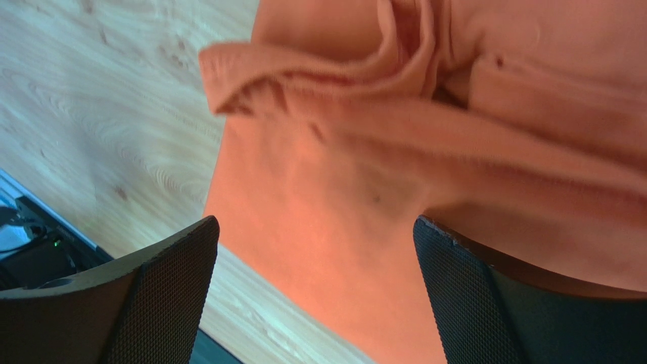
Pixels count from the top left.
Operator: left or right for the orange cloth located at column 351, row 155
Reply in plain English.
Robot: My answer: right.
Operator: How far into the scene is the orange cloth, counting from the camera? No need to be exact. Reply in plain English.
Robot: It's about 15 centimetres away.
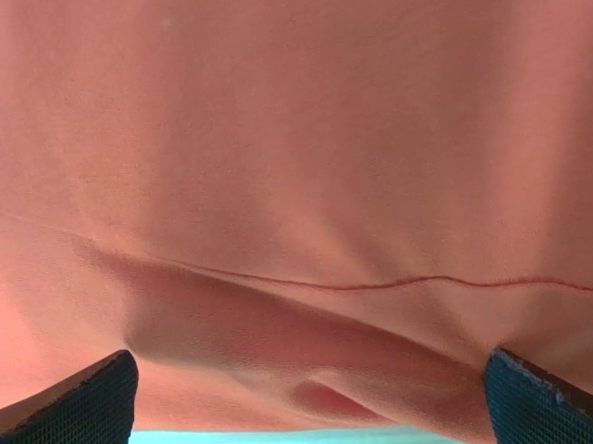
Operator: How far into the scene is the orange cloth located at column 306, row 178, counting from the camera? No need to be exact. Reply in plain English.
Robot: It's about 13 centimetres away.
